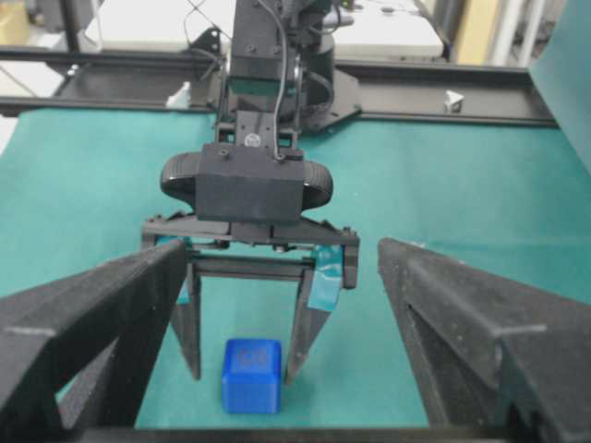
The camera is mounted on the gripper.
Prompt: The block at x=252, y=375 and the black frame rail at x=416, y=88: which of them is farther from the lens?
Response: black frame rail

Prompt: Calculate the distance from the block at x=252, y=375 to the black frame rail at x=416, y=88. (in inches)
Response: 21.6

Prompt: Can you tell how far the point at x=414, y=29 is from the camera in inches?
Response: 42.2

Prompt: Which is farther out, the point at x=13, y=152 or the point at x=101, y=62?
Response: point at x=101, y=62

